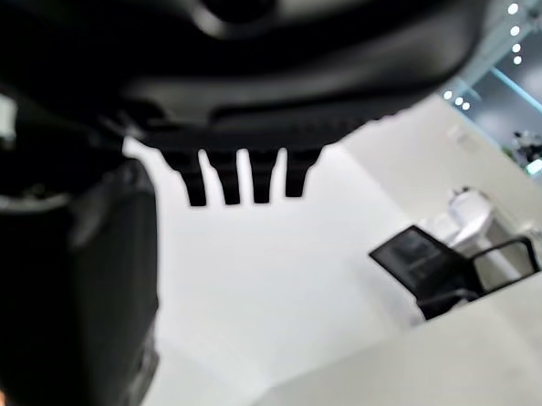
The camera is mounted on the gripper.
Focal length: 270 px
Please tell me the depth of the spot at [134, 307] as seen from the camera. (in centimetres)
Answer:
Somewhere near 7.2 cm.
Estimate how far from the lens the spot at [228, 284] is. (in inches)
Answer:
The spot at [228, 284] sits about 31.8 in away.
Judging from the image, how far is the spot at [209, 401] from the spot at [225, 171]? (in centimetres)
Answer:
It comes to 72.5 cm.
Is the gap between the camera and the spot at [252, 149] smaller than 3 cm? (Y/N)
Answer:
N.
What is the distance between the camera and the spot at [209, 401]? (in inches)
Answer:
Around 25.3 in.
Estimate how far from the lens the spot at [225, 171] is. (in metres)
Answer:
I'd estimate 0.119 m.
